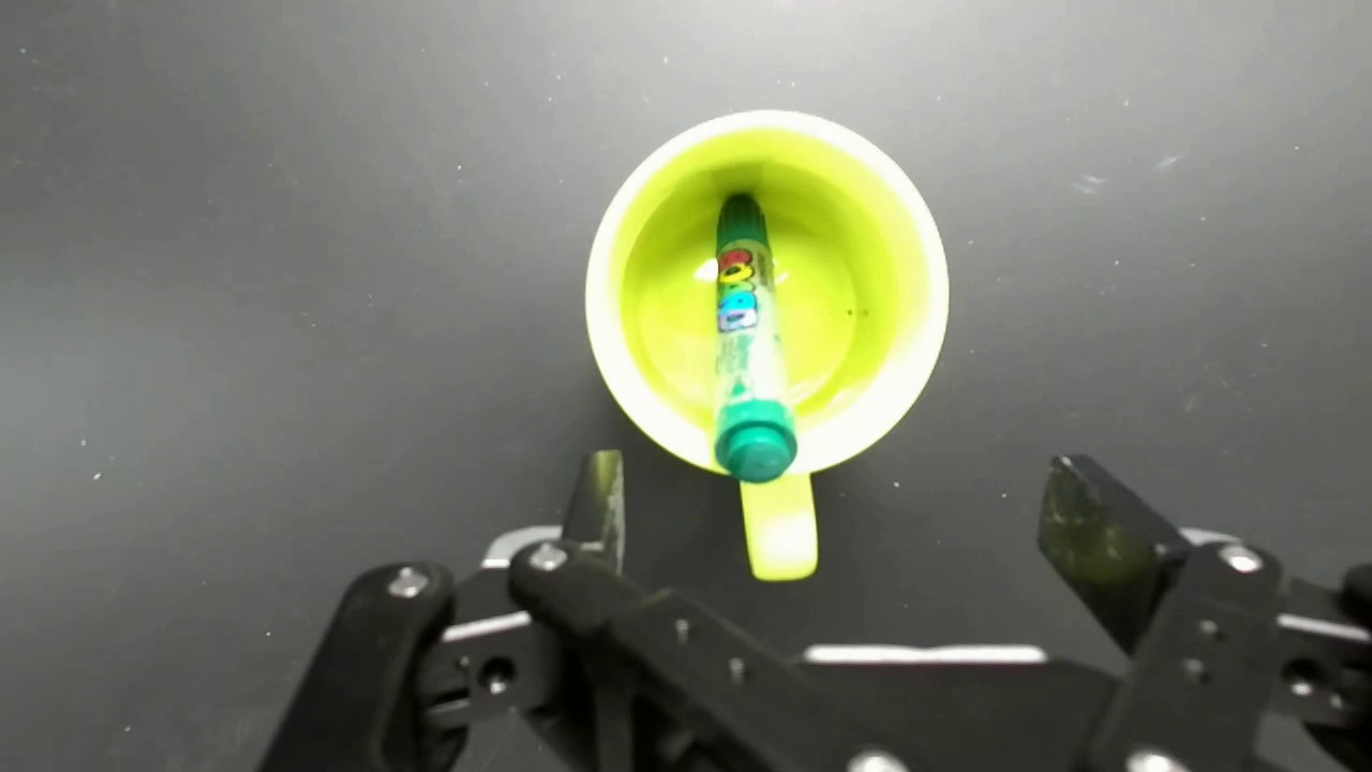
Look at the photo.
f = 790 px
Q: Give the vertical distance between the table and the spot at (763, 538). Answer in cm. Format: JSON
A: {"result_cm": 7.9}
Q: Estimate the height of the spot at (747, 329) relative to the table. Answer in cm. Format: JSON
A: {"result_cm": 8.1}
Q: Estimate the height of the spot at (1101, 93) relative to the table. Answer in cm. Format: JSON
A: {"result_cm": 0.0}
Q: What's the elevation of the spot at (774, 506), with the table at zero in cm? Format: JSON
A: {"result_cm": 8.1}
